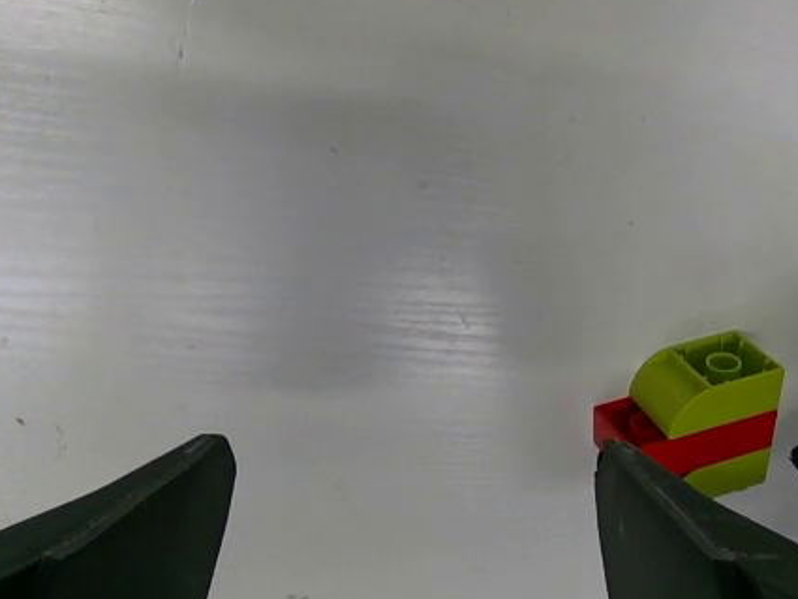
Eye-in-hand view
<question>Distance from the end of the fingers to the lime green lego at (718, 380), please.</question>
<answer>17.6 cm</answer>
